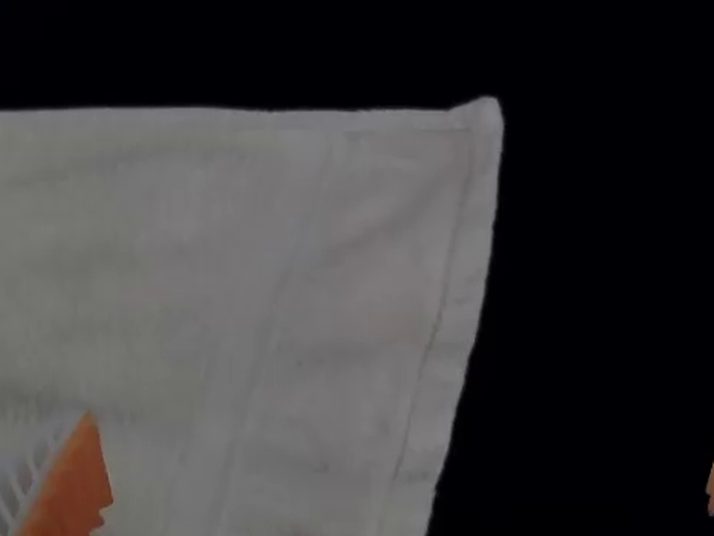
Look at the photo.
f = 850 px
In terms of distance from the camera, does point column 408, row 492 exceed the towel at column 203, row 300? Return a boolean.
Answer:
false
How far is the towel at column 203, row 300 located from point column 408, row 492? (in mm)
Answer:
Just about 103 millimeters.
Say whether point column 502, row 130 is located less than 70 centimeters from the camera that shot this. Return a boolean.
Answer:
true
